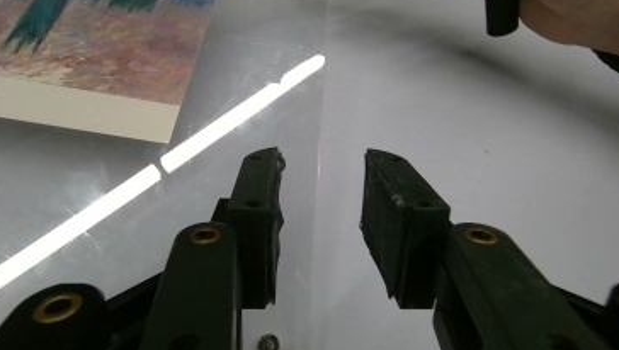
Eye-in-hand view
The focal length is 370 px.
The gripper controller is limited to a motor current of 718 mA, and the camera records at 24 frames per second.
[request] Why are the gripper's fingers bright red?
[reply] They are black, not red.
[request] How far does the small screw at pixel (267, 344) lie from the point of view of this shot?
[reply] 13.8 cm
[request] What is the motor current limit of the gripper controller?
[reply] The motor current limit is 718 mA.
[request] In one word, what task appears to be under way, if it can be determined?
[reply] Unclear
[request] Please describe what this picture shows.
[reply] Two black gripper fingers are held open above a pale surface with a bright streak of reflected light, with part of a colourful printed picture at the upper left and part of a hand at the upper right.
